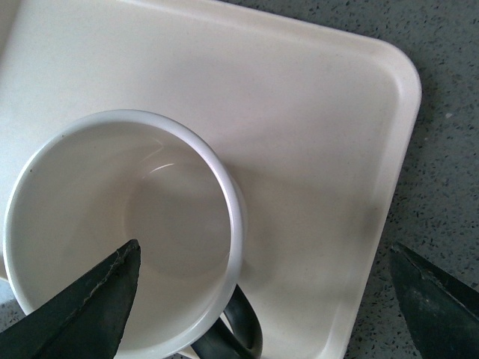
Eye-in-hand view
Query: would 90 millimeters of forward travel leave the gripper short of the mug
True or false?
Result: False.
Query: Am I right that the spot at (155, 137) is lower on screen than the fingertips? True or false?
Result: False.
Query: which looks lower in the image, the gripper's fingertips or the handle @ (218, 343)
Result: The handle @ (218, 343).
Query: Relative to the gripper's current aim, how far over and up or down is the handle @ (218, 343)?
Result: Left by 16 millimeters, down by 43 millimeters.
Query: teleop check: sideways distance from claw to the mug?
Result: Left by 90 millimeters.
